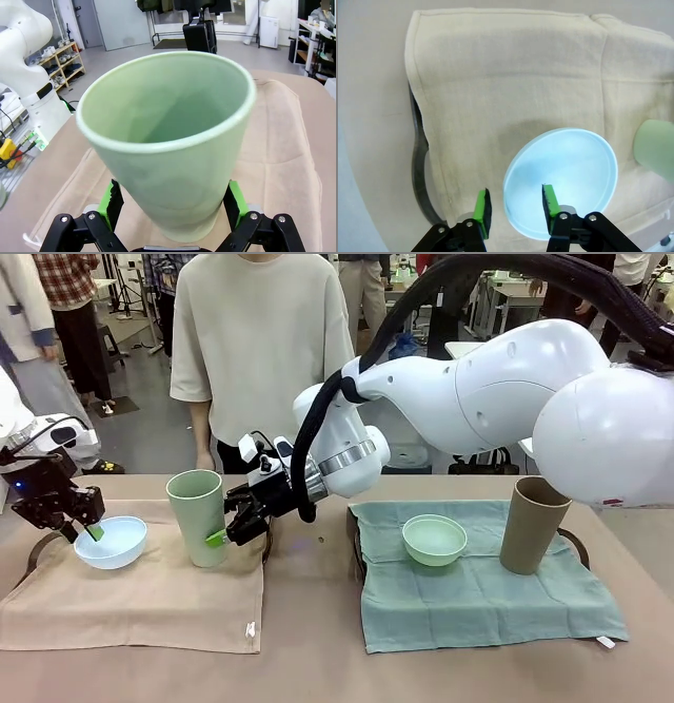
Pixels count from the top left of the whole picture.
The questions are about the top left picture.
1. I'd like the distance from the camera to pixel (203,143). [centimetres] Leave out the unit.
5.8
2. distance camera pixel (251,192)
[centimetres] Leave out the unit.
19.6
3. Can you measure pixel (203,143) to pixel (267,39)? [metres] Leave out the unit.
3.752
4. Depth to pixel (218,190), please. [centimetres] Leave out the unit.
9.0
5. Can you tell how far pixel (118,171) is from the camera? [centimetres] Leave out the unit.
7.3
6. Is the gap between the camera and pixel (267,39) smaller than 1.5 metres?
No.
